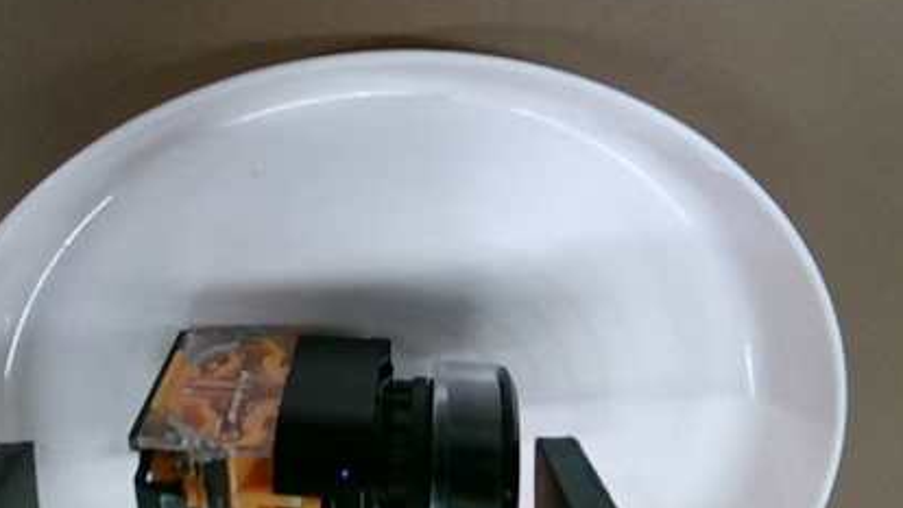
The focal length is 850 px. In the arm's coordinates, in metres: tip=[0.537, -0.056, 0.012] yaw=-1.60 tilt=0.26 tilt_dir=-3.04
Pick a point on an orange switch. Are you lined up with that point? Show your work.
Orange switch: at (326, 472)
Where the gripper would land: (285, 454)
Offset right in the image: about 0.008 m
Offset up in the image: about 0.011 m (measured in the arm's xy plane; from this camera angle, the point appears below the landing spot)
Image right, in the arm's axes = (cos(yaw), sin(yaw)) = (cos(-1.60), sin(-1.60)) = (-0.029, -1.000)
Image up, in the arm's axes = (-sin(yaw), cos(yaw)) = (1.000, -0.029)
Move = offset right * image right + offset up * image up = 0.008 * (-0.029, -1.000) + 0.011 * (1.000, -0.029) = (0.011, -0.008) m
Target = tip + move = (0.537, -0.056) + (0.011, -0.008) = (0.548, -0.064) m
Distance to move = sqrt(0.011^2 + (-0.008)^2) = 0.014 m
Lined up (within 0.02 m)? 0.014 < 0.02, so yes
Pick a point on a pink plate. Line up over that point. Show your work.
Pink plate: at (358, 188)
Where the gripper would land: (285, 454)
Offset right in the image: about 0.016 m
Offset up in the image: about 0.049 m
Image right, in the arm's axes = (cos(yaw), sin(yaw)) = (cos(-1.60), sin(-1.60)) = (-0.029, -1.000)
Image up, in the arm's axes = (-sin(yaw), cos(yaw)) = (1.000, -0.029)
Move = offset right * image right + offset up * image up = 0.016 * (-0.029, -1.000) + 0.049 * (1.000, -0.029) = (0.049, -0.017) m
Target = tip + move = (0.537, -0.056) + (0.049, -0.017) = (0.586, -0.073) m
Distance to move = sqrt(0.049^2 + (-0.017)^2) = 0.052 m
Lined up before moving (within 0.02 m)? 0.052 >= 0.02, so no
